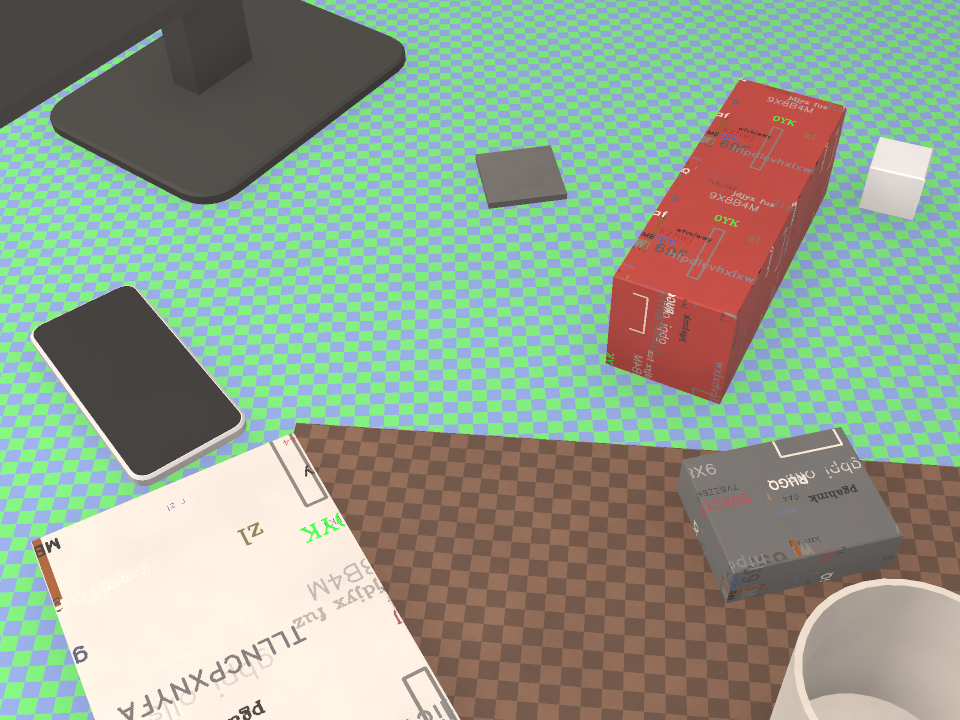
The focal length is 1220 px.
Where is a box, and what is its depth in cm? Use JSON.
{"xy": [723, 240], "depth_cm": 66.1}
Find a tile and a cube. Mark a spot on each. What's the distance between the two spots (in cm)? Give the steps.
Tile: at (520, 177), depth ≈ 80.2 cm
Cube: at (896, 178), depth ≈ 75.6 cm
Offset across the image ≈ 23.2 cm
Depth offset = 80.2 − 75.6 = 4.6 cm
Distance = √(offset across the image² + depth offset²) = √(23.2² + 4.6²) = 23.7 cm
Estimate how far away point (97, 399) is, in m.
0.67
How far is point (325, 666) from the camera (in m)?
0.55
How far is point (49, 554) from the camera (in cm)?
59.5
